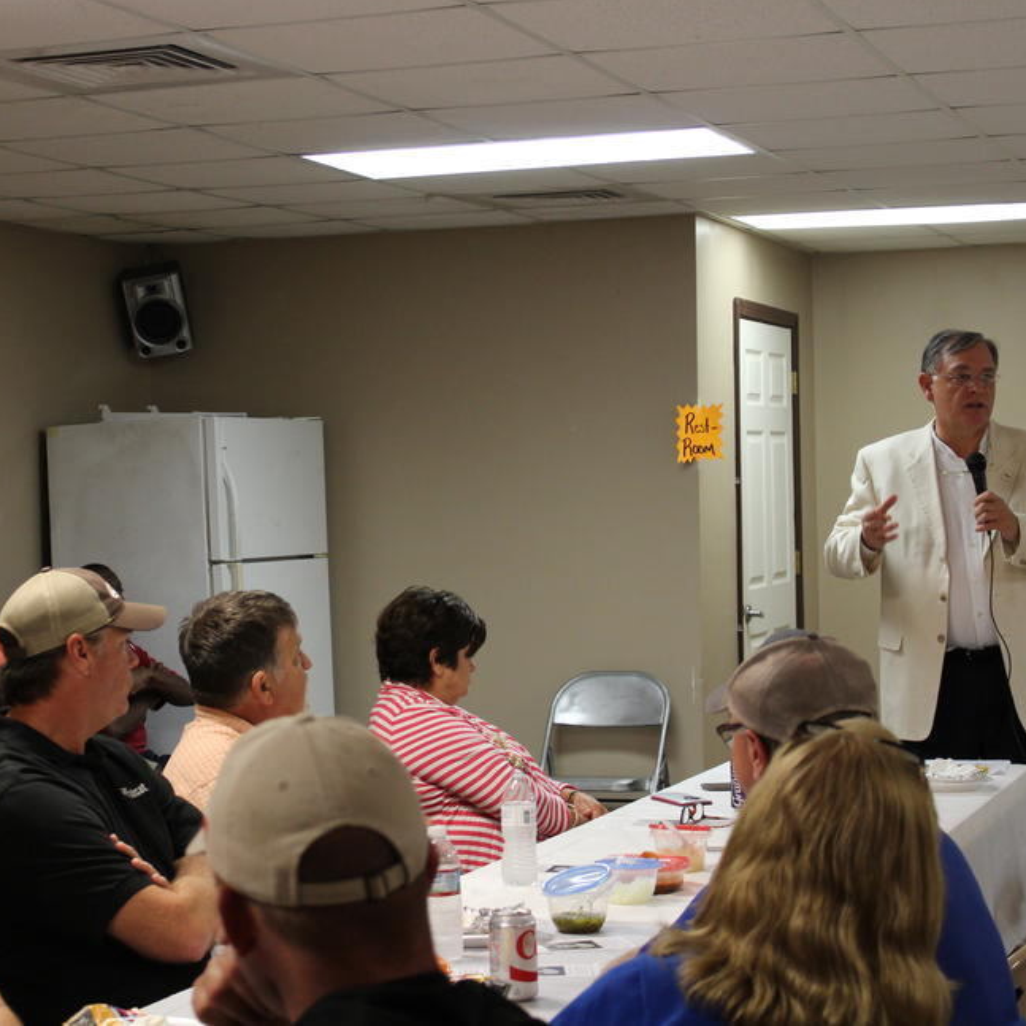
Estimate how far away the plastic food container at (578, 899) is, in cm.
317.4
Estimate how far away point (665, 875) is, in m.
3.44
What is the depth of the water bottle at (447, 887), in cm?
307.0
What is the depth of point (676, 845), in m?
3.65
